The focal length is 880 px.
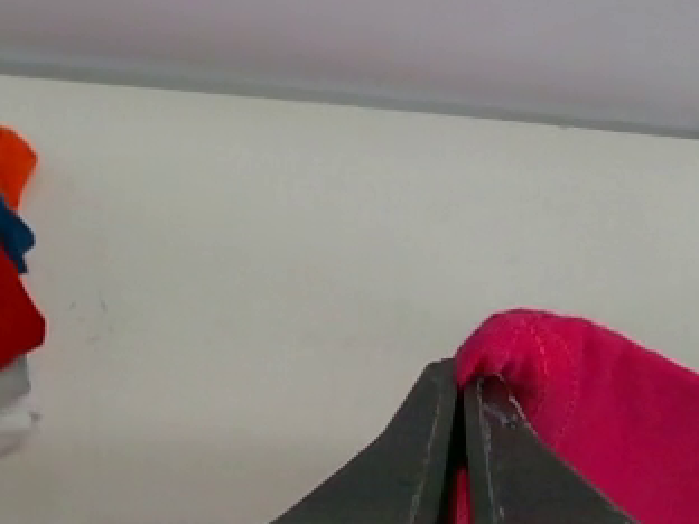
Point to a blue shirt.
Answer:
(1, 220)

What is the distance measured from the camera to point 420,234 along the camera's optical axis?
2.424 ft

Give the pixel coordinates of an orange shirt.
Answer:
[3, 153]

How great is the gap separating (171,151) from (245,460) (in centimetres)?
27.9

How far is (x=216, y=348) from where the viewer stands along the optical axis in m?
0.633

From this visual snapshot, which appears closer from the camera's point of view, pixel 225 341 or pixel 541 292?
pixel 225 341

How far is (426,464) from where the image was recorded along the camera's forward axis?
0.313 ft

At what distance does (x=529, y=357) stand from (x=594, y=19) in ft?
2.423

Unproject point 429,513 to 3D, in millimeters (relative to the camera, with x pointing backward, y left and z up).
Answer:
(-83, -8, -24)

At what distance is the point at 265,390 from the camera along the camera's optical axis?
0.618 m

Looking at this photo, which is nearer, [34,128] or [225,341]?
[225,341]

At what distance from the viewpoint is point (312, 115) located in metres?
0.803

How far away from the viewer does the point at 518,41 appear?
821mm

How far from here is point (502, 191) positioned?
0.795 m

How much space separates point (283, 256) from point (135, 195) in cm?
12.2

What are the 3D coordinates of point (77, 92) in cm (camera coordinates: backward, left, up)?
(-75.9, 22.1, 13.8)

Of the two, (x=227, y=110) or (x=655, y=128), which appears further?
(x=655, y=128)

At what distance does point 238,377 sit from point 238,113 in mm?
266

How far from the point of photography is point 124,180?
2.331 ft
